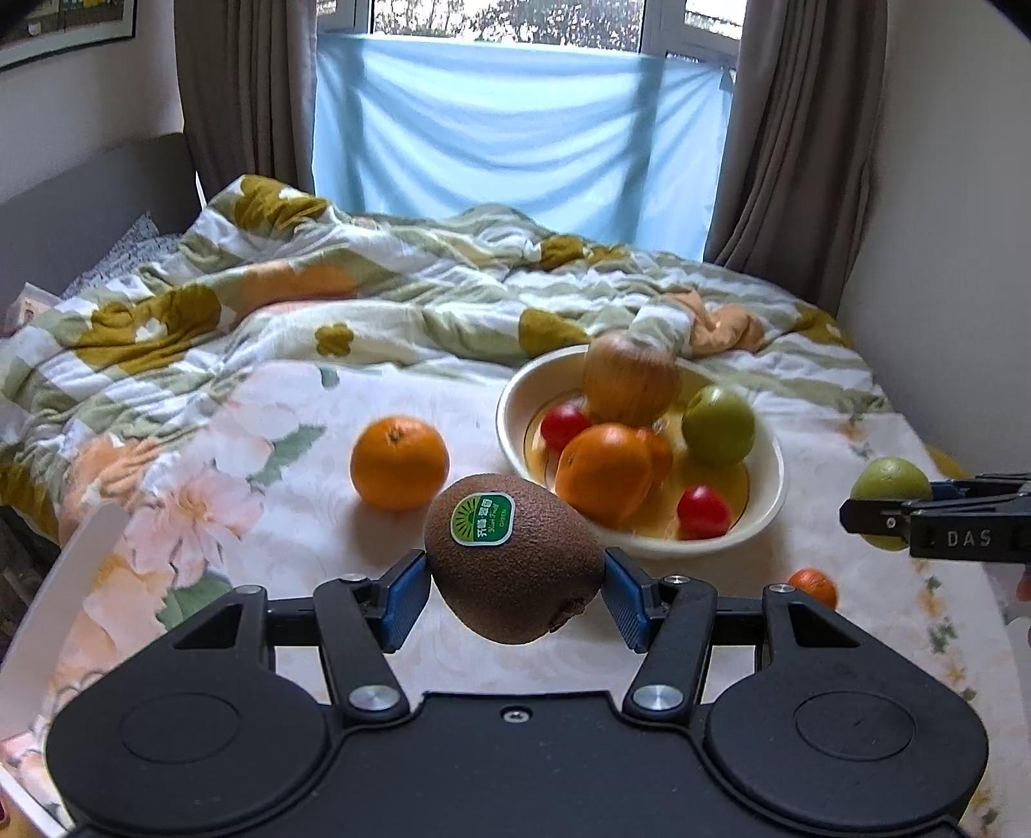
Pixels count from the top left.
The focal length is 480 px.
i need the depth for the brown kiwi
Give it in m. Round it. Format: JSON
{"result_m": 0.12}
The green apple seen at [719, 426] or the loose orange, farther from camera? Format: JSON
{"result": "green apple"}
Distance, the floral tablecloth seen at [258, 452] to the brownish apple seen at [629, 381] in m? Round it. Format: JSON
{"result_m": 0.26}
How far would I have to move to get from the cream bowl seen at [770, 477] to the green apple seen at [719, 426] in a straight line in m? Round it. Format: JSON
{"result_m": 0.05}
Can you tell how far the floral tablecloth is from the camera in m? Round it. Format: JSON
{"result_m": 0.31}
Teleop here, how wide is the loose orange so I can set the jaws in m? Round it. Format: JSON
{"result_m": 0.06}
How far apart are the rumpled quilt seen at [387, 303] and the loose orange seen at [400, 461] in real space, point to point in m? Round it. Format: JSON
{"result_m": 0.57}
